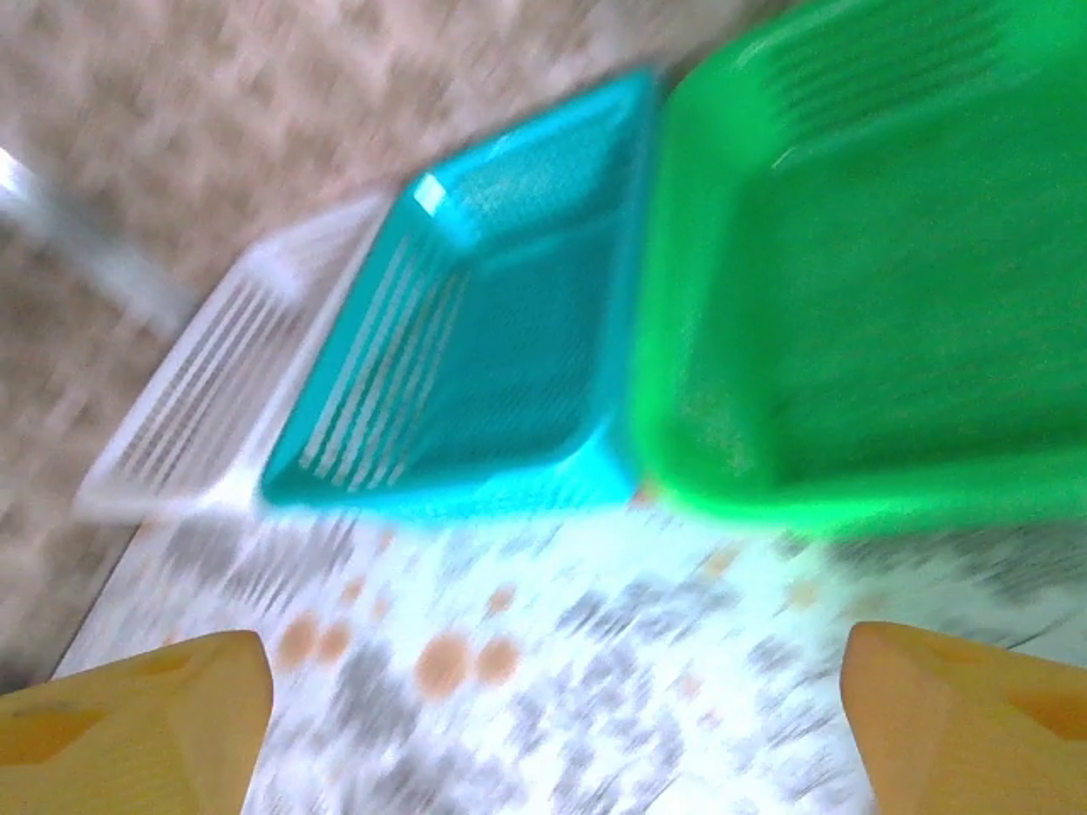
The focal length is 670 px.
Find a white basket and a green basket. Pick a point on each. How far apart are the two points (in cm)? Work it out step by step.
White basket: pixel (187, 454), depth ≈ 67.6 cm
Green basket: pixel (861, 348), depth ≈ 37.2 cm
Gap across the image ≈ 55.3 cm
Depth gap = 67.6 - 37.2 = 30.4 cm
Total distance = sqrt(gap across the image^2 + depth gap^2) = sqrt(55.3^2 + 30.4^2) = 63.1 cm
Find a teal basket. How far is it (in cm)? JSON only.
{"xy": [466, 389], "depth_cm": 55.1}
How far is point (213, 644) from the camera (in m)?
0.09
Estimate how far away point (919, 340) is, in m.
0.35
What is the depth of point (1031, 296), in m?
0.34
